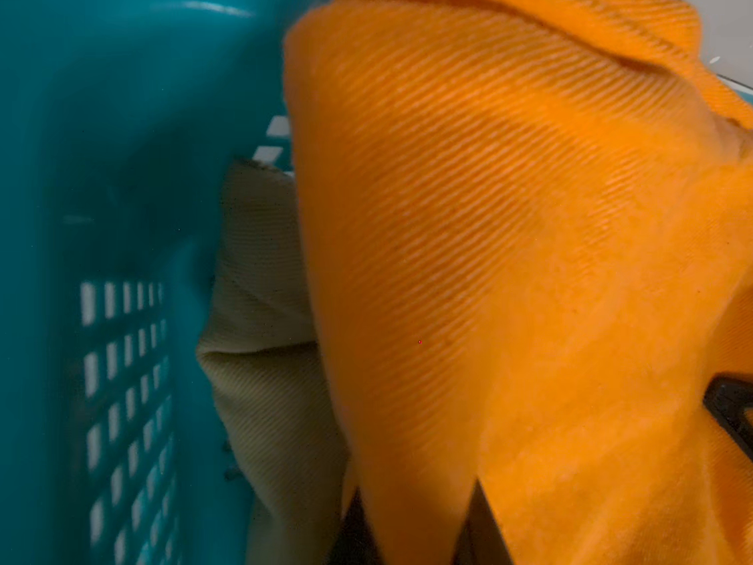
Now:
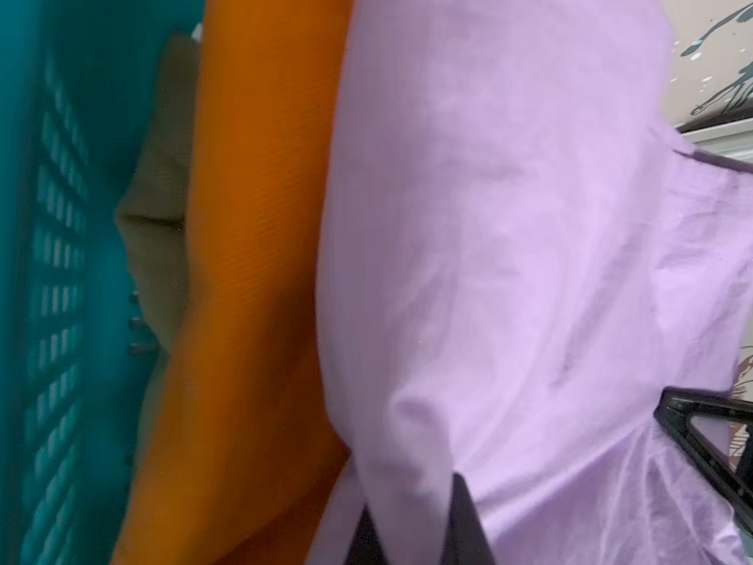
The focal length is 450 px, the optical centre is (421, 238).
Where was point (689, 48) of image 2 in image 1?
out of view
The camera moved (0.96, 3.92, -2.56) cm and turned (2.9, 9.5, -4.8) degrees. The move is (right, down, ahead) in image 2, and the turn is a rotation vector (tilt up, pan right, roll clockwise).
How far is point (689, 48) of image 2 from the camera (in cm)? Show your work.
Match in image 1: out of view, so can't triangulate
Estimated depth: about 46.1 cm
